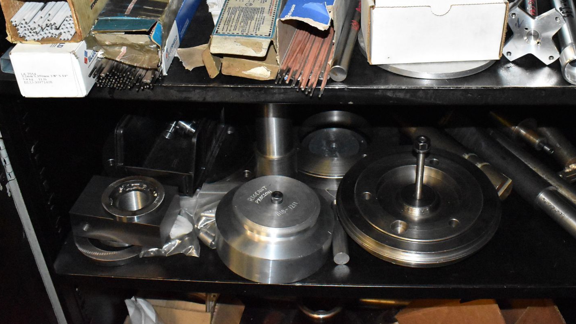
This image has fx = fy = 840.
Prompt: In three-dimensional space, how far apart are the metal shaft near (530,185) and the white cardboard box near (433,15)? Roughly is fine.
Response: 38cm.

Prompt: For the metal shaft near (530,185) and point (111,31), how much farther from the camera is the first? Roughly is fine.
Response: 25cm.

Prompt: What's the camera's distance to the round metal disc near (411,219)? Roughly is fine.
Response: 115cm.

